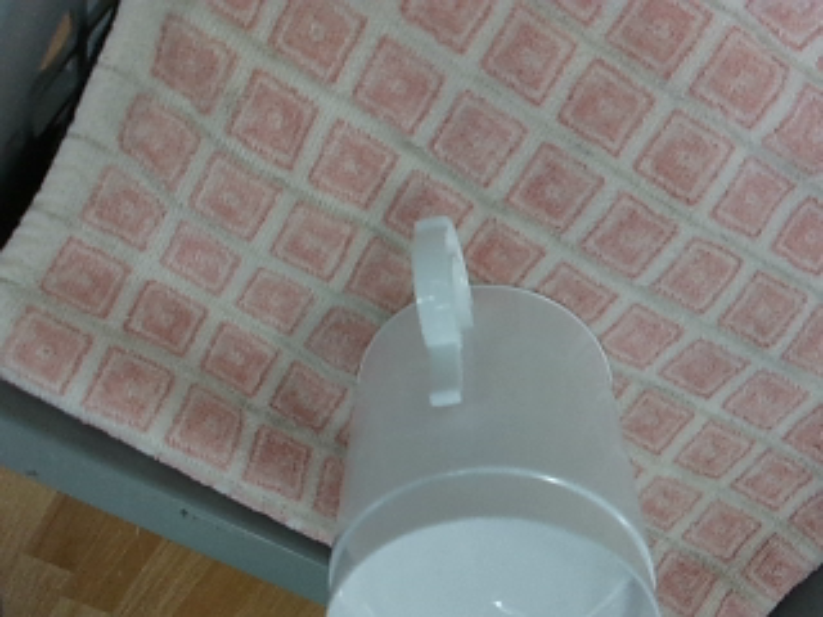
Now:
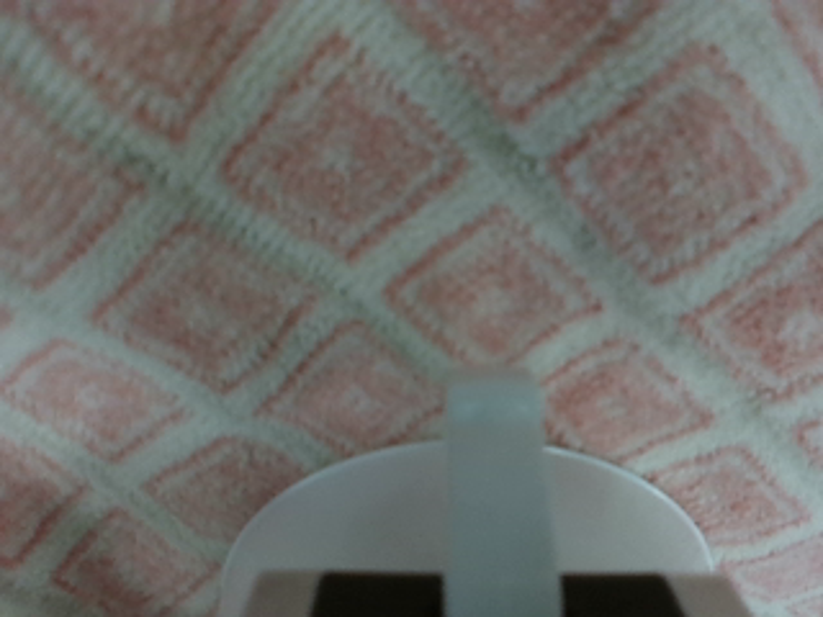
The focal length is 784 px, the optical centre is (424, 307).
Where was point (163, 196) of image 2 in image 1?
[289, 194]
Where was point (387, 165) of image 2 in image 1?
[369, 165]
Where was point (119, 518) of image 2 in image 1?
[296, 366]
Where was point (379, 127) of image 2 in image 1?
[362, 150]
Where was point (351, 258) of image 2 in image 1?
[366, 208]
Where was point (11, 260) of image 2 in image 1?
[238, 234]
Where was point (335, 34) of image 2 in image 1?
[338, 120]
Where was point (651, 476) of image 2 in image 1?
[534, 292]
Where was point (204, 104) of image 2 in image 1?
[298, 156]
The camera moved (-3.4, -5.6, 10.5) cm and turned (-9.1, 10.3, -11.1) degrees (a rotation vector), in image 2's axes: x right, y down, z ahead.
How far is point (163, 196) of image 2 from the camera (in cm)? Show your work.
Same point in image 1: (289, 194)
Lens distortion: small
Without the rotation = (289, 194) rotated by (9.1, -10.3, 11.1) degrees = (169, 14)
Disparity in y = 14 - 196 = -182 px
Pixels from centre = 14 - 307 = -293 px
Depth = (focal length × move down - pixels from centre × move ahead) / disparity = (784 × (-5.6) - (-293) × 10.5) / (-182) = (-4390.4 - (-3076.5)) / (-182) = -1313.9 / (-182) = 7.2 cm
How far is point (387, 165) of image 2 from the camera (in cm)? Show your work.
Same point in image 1: (369, 165)
Lens distortion: small
Without the rotation = (369, 165) rotated by (9.1, -10.3, 11.1) degrees = (262, 3)
Disparity in y = 3 - 165 = -162 px
Pixels from centre = 3 - 307 = -304 px
Depth = (focal length × move down - pixels from centre × move ahead) / disparity = (784 × (-5.6) - (-304) × 10.5) / (-162) = (-4390.4 - (-3192)) / (-162) = -1198.4 / (-162) = 7.4 cm
